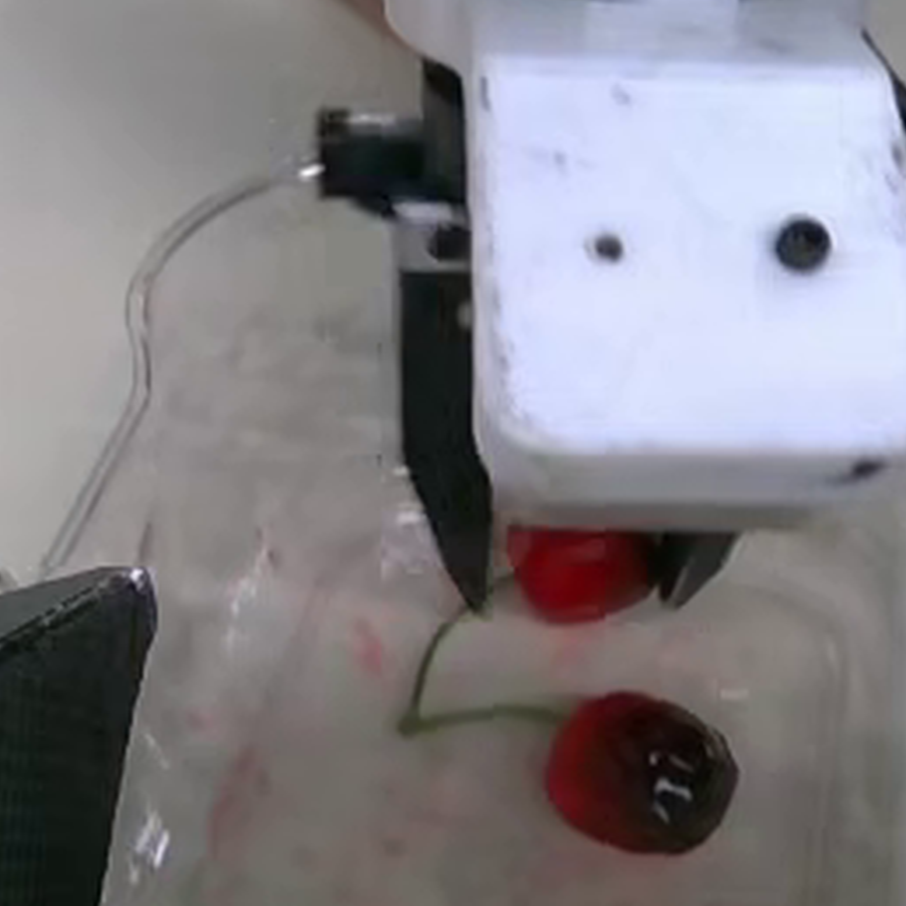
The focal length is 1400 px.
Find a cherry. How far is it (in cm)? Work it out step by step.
Position in the image: (645, 774)
Endpoints: (558, 742), (730, 811)
Span in the image = √((730 − 558)² + (811 − 742)²) = 185 px
Physical span ≈ 3.2 cm
Depth = focal length × physical span ÷ span in the image = 1400 × 3.2 ÷ 185 = 24.2 cm
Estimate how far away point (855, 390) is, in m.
0.132
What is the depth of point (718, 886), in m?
0.240
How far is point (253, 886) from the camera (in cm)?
24.0
